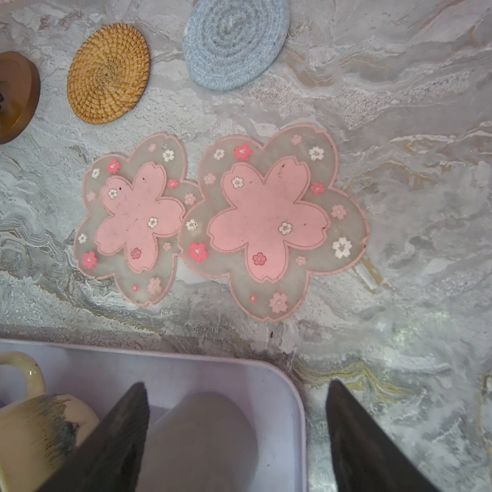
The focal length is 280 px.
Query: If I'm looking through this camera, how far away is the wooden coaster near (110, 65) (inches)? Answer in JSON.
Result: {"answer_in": 11.8}
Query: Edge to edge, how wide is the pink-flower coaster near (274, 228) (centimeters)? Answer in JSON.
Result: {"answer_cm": 14.4}
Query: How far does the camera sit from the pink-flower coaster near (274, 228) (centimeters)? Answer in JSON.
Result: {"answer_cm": 23.0}
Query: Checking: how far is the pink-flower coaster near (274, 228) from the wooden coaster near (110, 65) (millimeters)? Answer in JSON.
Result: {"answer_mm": 248}
